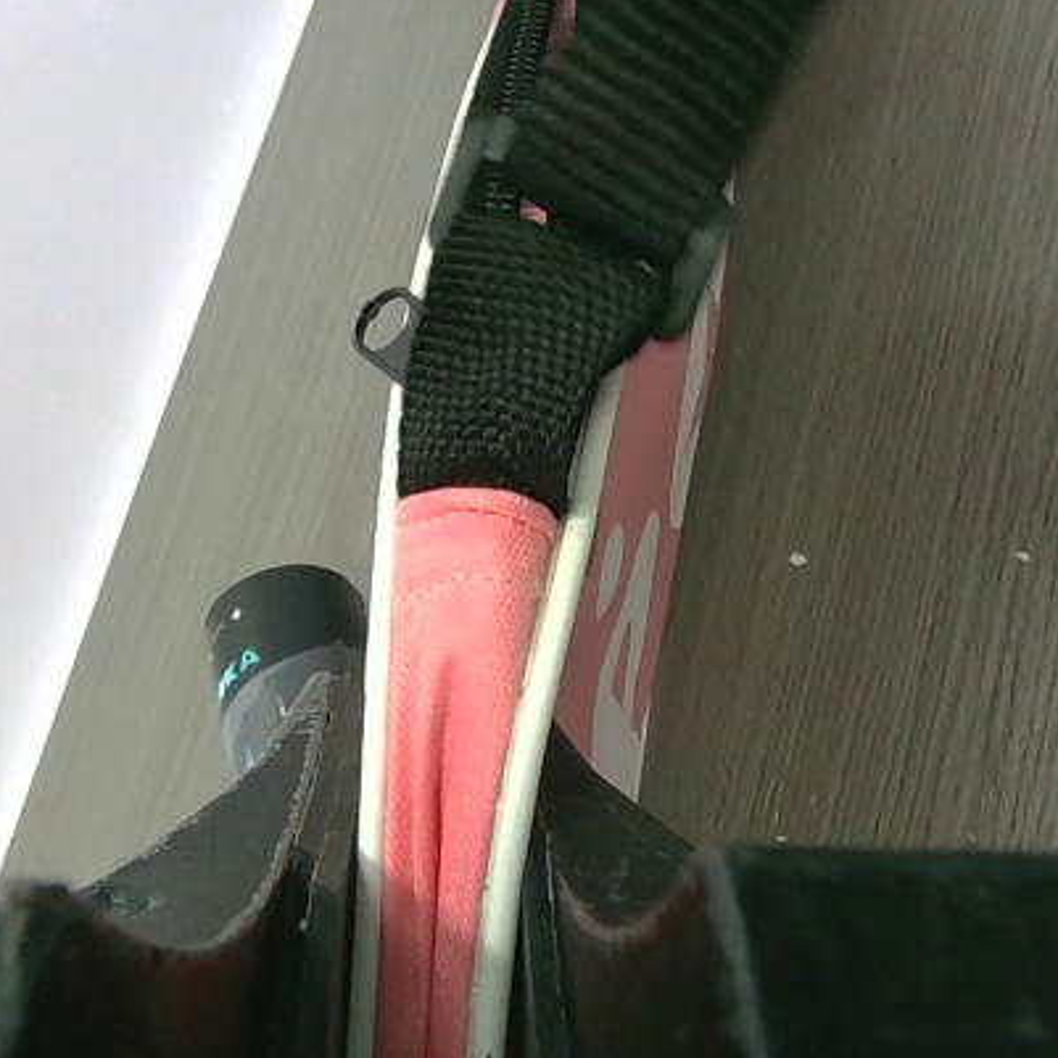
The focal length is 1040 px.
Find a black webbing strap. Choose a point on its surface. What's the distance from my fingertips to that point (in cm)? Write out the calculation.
Where the fingertips would meet: pixel (430, 713), depth ≈ 14.9 cm
Black webbing strap: pixel (629, 138), depth ≈ 9.2 cm
Ahead = object depth − fingertip depth = 9.2 − 14.9 = -5.7 cm
Right of the fingertips ≈ 1.9 cm
Down from the fingertips ≈ -5.8 cm
Distance = √(ahead² + right² + down²) = √((-5.7)² + 1.9² + (-5.8)²) = 8.4 cm
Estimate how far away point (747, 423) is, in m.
0.33
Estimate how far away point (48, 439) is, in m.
0.69
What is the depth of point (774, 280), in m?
0.34
